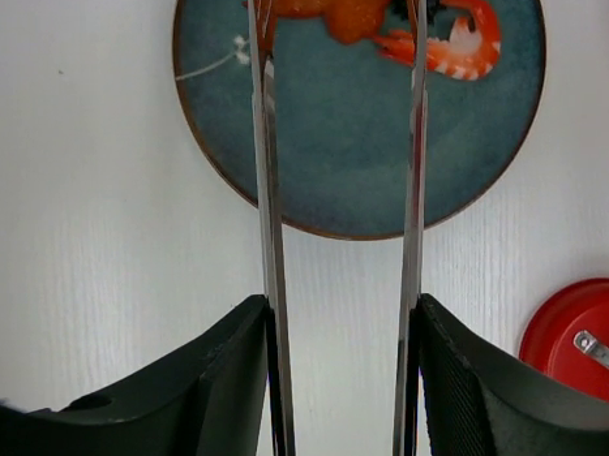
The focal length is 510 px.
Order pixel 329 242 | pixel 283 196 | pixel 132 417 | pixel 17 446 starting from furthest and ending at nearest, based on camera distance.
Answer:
pixel 329 242 > pixel 283 196 > pixel 132 417 > pixel 17 446

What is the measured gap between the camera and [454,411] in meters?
0.096

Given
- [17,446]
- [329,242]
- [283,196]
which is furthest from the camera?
[329,242]

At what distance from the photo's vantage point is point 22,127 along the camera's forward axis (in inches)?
12.32

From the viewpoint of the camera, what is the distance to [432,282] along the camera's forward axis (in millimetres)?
321

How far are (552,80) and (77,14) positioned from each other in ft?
0.957

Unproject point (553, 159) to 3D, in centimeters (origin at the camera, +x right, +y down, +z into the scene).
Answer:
(16.0, -4.4, 31.7)

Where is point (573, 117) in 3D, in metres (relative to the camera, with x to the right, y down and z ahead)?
(0.172, -0.071, 0.316)

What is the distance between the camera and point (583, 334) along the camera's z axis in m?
0.300

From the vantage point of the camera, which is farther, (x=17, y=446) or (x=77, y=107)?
(x=77, y=107)

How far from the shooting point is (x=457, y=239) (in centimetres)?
32.0

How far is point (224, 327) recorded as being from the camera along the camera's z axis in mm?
118

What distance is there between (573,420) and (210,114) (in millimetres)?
264

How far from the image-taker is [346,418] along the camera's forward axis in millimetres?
326

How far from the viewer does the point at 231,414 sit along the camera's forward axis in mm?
101

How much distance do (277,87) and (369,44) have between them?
6.1 centimetres

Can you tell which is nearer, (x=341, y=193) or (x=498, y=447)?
(x=498, y=447)

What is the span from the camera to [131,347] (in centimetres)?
32.2

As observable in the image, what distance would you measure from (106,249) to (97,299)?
0.103ft

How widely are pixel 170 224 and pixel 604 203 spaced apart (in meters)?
0.278

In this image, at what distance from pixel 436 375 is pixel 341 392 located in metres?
0.223

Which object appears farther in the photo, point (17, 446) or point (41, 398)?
point (41, 398)

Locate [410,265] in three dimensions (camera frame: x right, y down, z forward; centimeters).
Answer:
(6.7, 2.3, 31.8)
